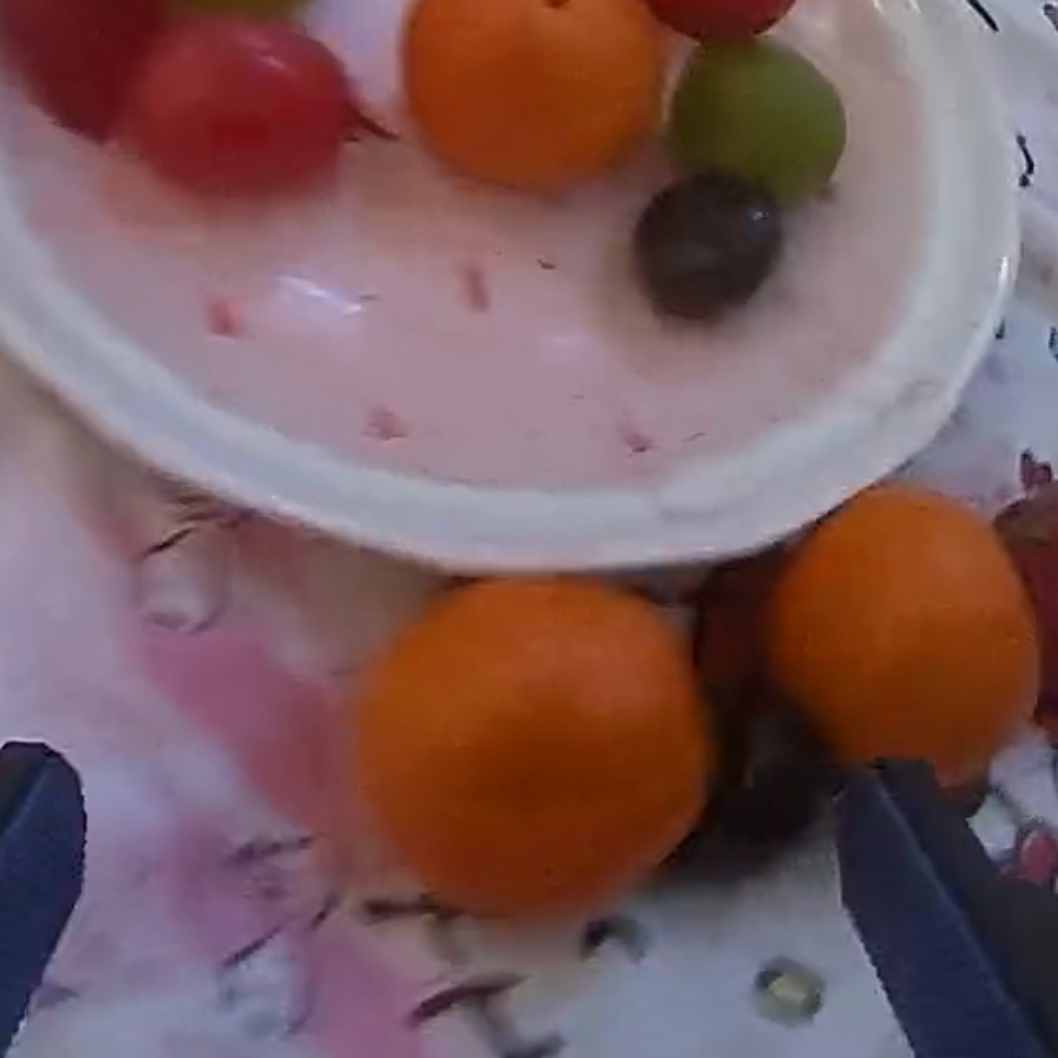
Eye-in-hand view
> For a close-range photo scan at the same distance, which of the orange at pixel column 529, row 725 or the plate at pixel column 404, row 358 would take more shots to cover completely?
the plate
> When carrying the orange at pixel column 529, row 725 past obstacles, does the arm need less clearance than with the plate at pixel column 404, row 358?
yes
